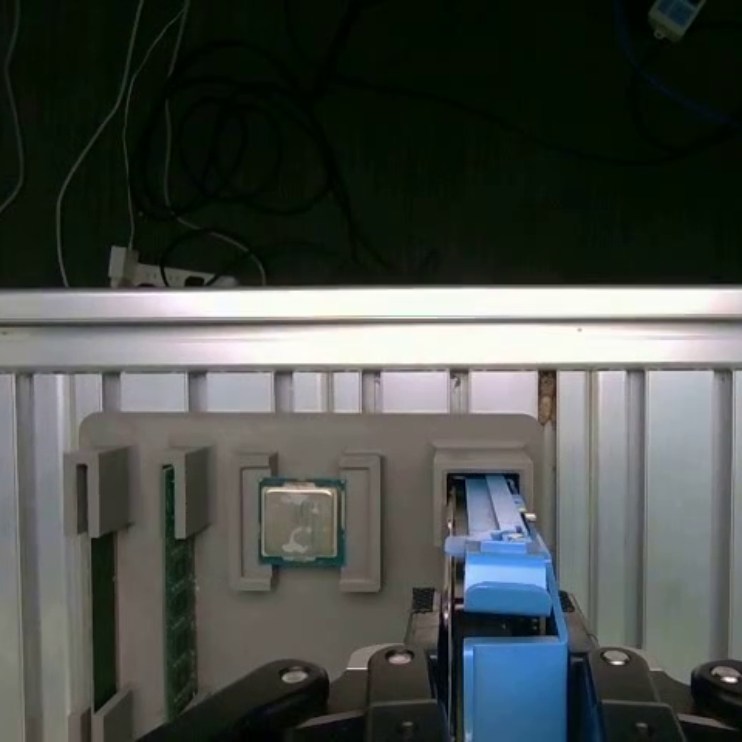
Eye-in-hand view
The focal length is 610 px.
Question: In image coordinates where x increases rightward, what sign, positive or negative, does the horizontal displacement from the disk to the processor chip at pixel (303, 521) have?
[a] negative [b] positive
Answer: a

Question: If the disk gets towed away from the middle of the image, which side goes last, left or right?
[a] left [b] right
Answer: a

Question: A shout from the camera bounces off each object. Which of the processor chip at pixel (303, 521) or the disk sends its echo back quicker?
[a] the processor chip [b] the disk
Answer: b

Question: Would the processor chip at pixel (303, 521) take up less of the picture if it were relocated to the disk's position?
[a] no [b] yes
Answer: a

